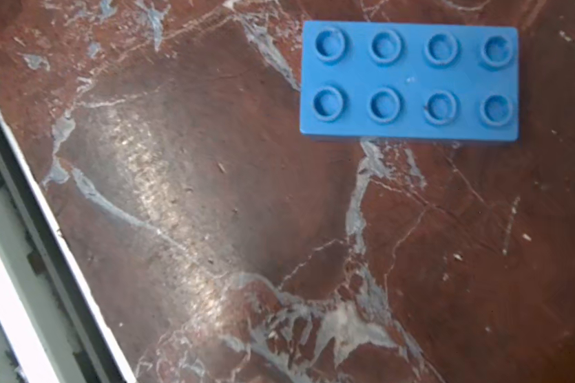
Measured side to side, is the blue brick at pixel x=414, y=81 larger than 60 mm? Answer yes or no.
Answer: no
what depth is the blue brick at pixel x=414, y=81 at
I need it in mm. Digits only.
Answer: 137
